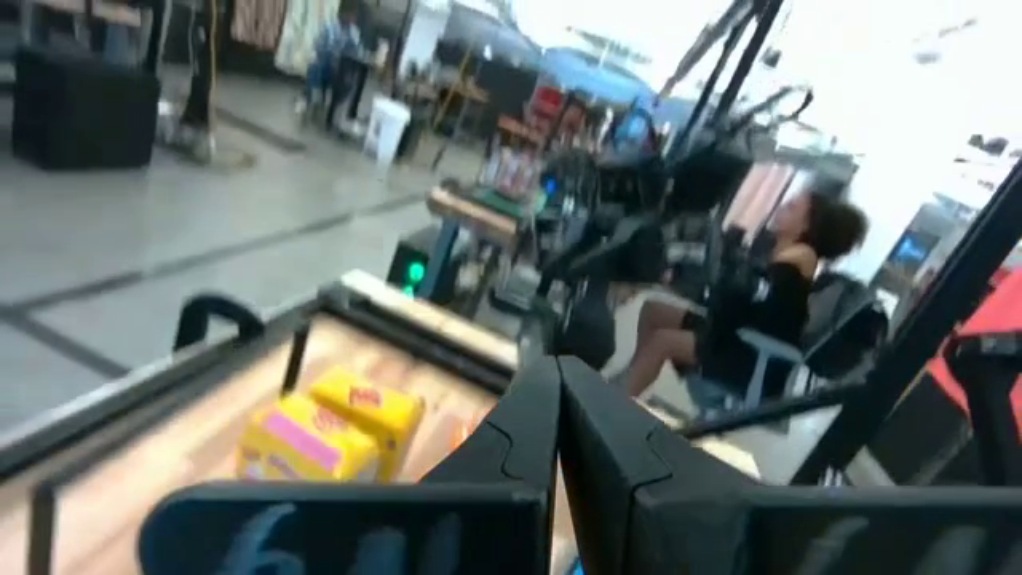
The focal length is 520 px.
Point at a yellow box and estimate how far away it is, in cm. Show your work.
Location: (304, 446)
Endpoints: (244, 435), (373, 438)
Apparent size = √((373 − 244)² + (438 − 435)²) = 129 px
Physical size ≈ 7.5 cm
Depth = focal length × physical size / apparent size = 520 × 7.5 / 129 = 30.2 cm
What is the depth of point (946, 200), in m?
4.01
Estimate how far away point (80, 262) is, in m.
2.15
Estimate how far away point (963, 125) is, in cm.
390.6
